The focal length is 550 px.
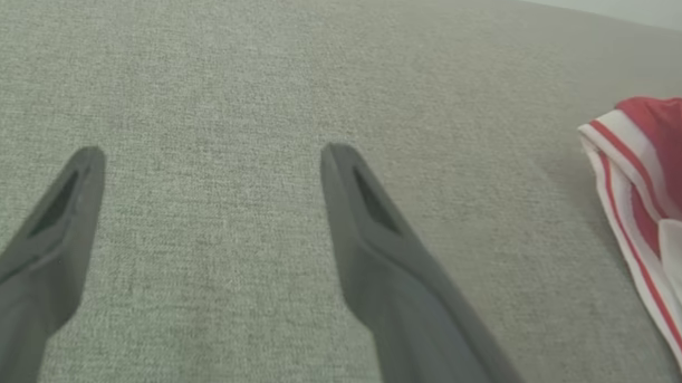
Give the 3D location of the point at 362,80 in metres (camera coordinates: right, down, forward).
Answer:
(0.011, -0.059, 0.293)

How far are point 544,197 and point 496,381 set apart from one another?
0.717 feet

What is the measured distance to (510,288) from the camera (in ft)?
0.752

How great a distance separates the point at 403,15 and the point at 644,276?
220mm

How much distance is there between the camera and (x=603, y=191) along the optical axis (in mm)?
264

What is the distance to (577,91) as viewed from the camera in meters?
0.367

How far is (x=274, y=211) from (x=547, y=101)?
0.203 meters

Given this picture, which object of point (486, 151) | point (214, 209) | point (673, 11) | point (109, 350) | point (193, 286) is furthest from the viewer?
point (673, 11)

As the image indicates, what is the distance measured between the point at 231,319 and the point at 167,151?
0.249 feet

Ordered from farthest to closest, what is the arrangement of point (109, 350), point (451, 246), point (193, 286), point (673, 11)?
point (673, 11) → point (451, 246) → point (193, 286) → point (109, 350)

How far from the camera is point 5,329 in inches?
2.47

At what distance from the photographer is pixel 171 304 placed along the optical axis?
0.562 ft

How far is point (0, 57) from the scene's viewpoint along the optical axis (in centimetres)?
21.6

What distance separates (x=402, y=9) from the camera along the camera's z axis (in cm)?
39.8

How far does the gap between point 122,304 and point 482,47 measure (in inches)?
11.71

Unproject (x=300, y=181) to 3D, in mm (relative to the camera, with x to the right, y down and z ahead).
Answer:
(-16, -4, 225)

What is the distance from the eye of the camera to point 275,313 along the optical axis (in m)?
0.184

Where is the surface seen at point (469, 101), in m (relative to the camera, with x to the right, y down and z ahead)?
(0.068, -0.050, 0.312)

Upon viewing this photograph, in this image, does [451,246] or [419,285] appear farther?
[451,246]

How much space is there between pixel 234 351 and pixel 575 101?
27.0 centimetres

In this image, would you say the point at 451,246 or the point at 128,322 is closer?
the point at 128,322

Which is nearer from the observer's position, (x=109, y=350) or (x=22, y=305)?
(x=22, y=305)

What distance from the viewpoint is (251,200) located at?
0.210 meters
